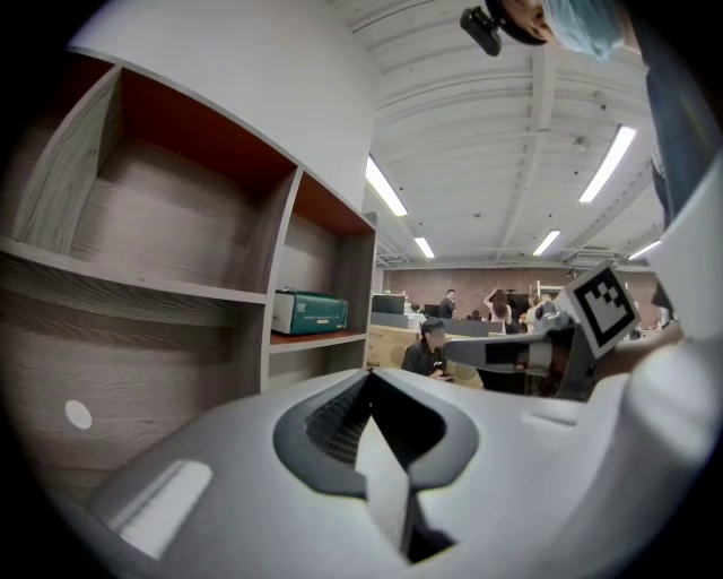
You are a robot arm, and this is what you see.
how far apart the spot at (506, 265) and the tissue pack near (308, 312)
[inches] Answer: 212.2
How far off is the spot at (209, 339) from whoever took this picture? [inches] Answer: 8.9
So how far away from us is the tissue pack near (308, 312) in this picture? [inches] Answer: 11.6
Does the spot at (506, 265) appear deeper in the image than the spot at (294, 343)? Return a boolean. Answer: true
Can you tell how far the spot at (351, 184) is from the camera? [inches] Answer: 21.9
How far from the camera would you say the spot at (398, 164) is? [inches] Answer: 73.8
